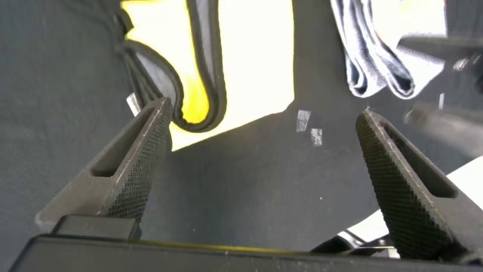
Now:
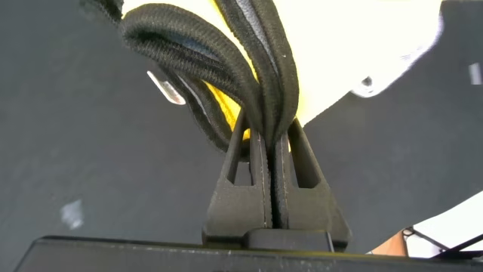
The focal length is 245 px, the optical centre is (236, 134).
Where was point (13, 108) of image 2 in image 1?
[112, 30]
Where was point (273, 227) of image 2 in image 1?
on the gripper
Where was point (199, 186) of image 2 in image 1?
[258, 147]
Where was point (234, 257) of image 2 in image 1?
on the gripper
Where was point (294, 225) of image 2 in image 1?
on the gripper
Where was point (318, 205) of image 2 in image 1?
on the gripper
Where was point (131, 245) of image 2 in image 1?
on the gripper
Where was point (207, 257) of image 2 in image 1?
on the gripper
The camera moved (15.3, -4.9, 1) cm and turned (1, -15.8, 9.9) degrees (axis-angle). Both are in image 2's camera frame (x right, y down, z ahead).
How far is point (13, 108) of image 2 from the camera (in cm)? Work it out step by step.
In image 1: (112, 30)
Lens distortion: small
Without the rotation = (112, 30) rotated by (-1, 15.8, -9.9) degrees = (175, 60)
Parallax in x = 175 - 13 = 162 px
Pixels from centre = 175 - 236 = -61 px
Depth = (focal length · move right - pixels from centre · move ahead) / parallax = (245 · 15.3 - (-61) · 1) / 162 = (3748.5 - (-61)) / 162 = 3809.5 / 162 = 23.5 cm
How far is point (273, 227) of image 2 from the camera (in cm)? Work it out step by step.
In image 1: it moves with the camera, so can't triangulate
Depth by eye ≈ 7.2 cm
